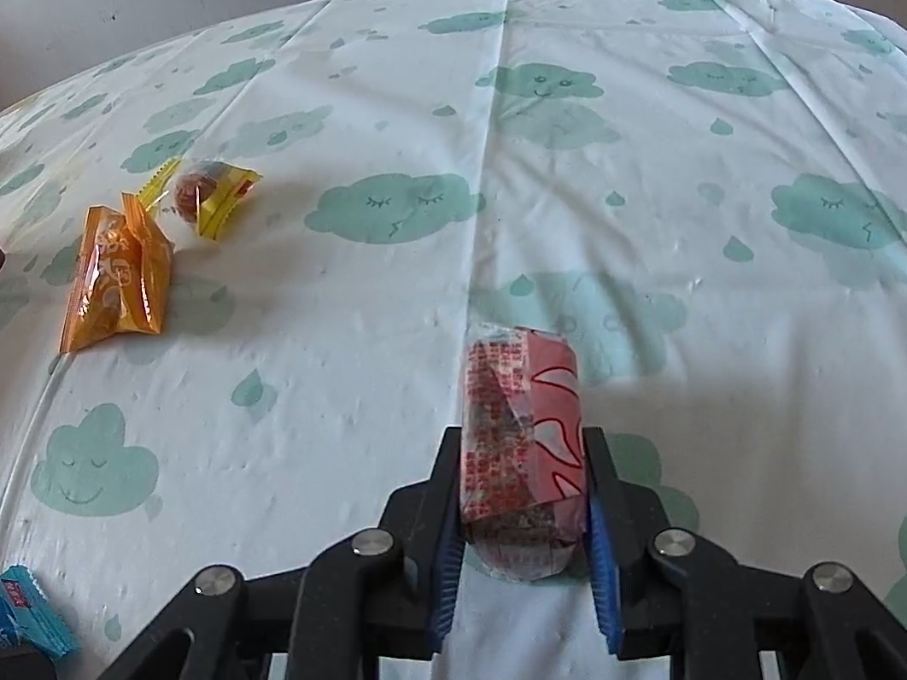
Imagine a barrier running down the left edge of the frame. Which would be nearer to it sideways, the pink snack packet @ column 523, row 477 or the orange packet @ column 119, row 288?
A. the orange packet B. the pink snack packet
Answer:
A.
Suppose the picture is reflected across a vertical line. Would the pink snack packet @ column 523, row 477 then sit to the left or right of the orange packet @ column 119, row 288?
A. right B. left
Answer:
B.
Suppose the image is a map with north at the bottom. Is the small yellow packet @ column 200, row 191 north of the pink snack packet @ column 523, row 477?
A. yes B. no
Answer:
B.
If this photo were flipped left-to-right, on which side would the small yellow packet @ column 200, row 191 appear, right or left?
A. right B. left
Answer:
A.
